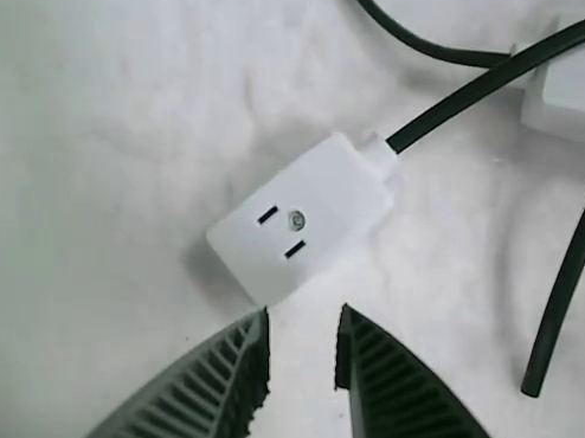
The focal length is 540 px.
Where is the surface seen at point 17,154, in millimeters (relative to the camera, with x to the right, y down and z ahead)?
(-78, -18, 153)

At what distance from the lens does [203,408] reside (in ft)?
0.301

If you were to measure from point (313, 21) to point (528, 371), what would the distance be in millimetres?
106

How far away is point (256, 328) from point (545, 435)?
8.7 cm

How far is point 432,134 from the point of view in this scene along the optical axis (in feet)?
0.466

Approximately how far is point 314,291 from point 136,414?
66mm

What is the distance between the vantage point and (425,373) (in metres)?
0.102

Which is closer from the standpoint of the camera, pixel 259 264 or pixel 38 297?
pixel 259 264

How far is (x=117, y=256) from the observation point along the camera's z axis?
0.153m

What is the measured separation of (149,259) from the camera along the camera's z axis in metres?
0.152

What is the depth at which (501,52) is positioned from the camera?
5.19 inches

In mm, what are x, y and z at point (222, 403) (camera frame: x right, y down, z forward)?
(-12, 32, 93)

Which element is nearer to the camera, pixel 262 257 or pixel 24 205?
pixel 262 257

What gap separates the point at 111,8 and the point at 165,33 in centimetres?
1.6

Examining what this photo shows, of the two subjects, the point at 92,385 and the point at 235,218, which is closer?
the point at 235,218

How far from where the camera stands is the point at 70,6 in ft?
0.488

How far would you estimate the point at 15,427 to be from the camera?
15.9 cm
